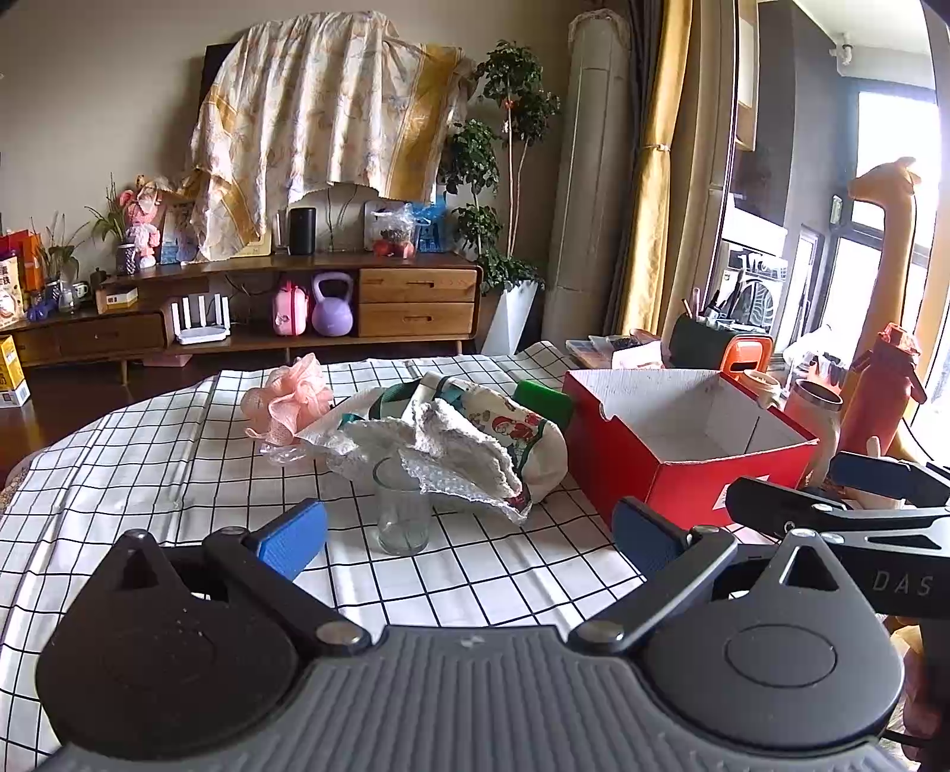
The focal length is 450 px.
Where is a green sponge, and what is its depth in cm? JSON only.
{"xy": [549, 403], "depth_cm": 49.6}
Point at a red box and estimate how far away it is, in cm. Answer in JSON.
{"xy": [668, 438], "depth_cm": 60.9}
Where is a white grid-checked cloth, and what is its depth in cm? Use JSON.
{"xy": [170, 465], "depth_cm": 43.7}
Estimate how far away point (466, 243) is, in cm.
192.9
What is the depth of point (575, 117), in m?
1.679
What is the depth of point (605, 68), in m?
1.496
